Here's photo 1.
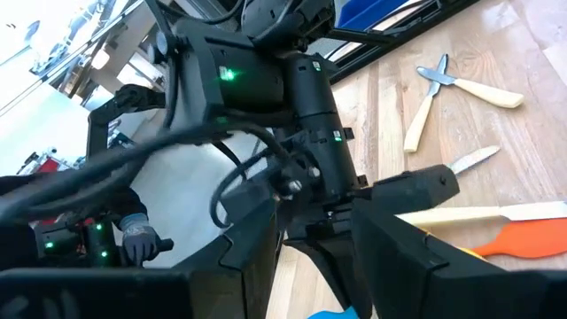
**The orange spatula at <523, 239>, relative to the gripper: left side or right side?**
Right.

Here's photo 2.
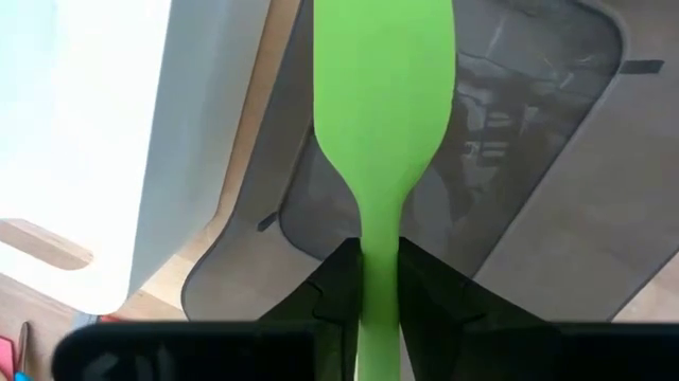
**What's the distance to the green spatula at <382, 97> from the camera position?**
9.2 cm.

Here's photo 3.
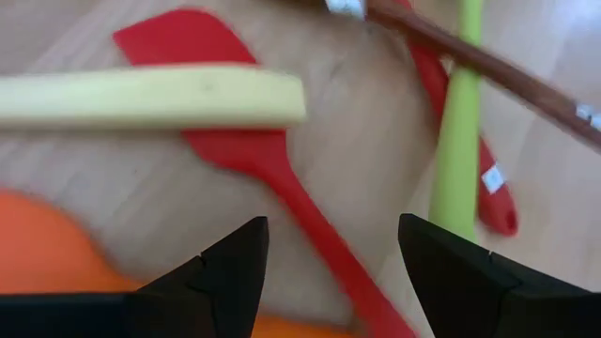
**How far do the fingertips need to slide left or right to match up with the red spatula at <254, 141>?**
Left by 2.8 cm.

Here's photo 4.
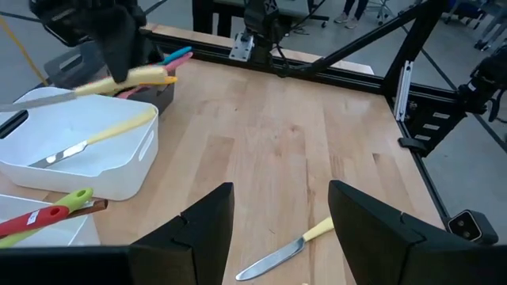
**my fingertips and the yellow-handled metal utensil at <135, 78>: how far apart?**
24.5 cm.

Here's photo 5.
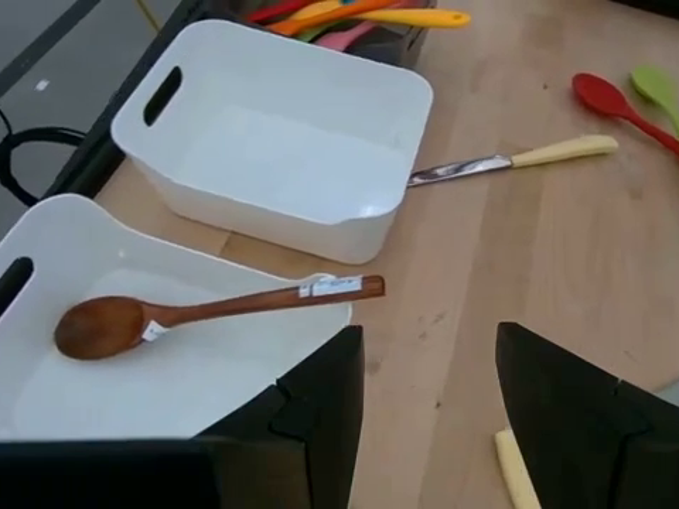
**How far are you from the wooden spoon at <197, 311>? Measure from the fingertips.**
20.7 cm.

